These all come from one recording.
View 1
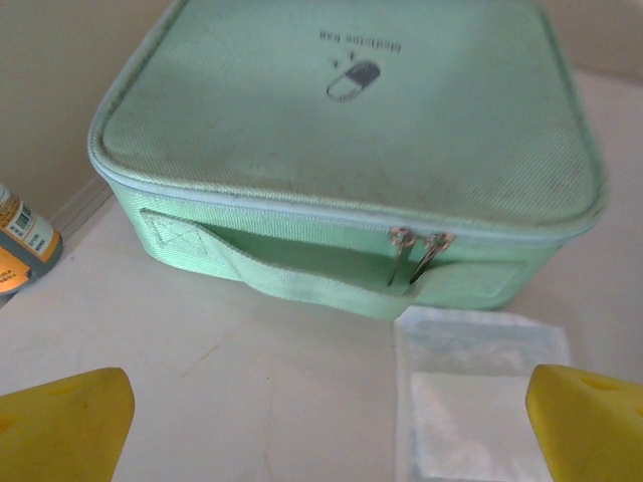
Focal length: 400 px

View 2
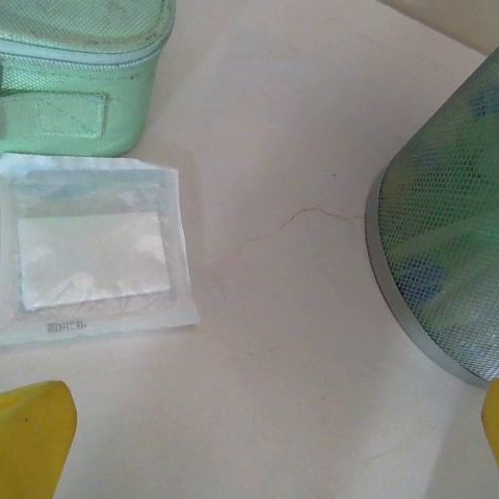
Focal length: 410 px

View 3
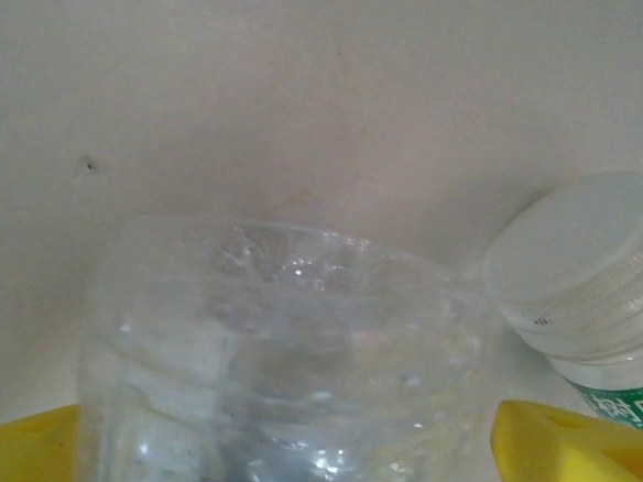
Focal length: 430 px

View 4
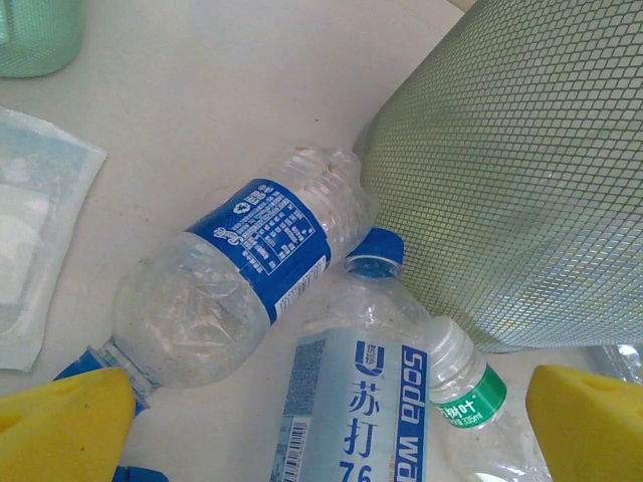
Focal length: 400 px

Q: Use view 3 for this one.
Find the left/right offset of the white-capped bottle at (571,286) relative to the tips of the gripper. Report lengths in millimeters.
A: 57 millimeters to the right.
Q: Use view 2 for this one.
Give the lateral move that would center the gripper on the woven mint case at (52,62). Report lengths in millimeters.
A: 94 millimeters to the left.
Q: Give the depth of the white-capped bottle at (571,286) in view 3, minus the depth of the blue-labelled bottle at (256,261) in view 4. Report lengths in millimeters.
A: -64 millimeters.
